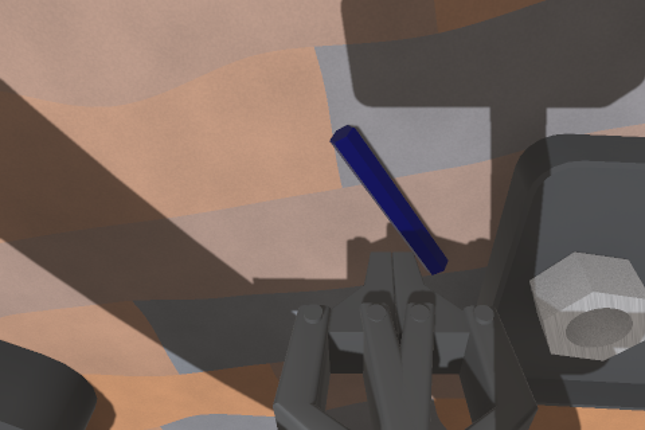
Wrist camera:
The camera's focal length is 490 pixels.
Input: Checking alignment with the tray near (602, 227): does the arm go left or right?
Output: Right
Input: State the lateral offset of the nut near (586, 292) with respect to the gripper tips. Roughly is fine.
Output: Right by 6 cm
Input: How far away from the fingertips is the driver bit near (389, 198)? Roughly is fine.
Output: Approx. 2 cm
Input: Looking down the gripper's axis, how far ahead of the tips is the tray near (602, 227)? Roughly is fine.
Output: Approx. 2 cm
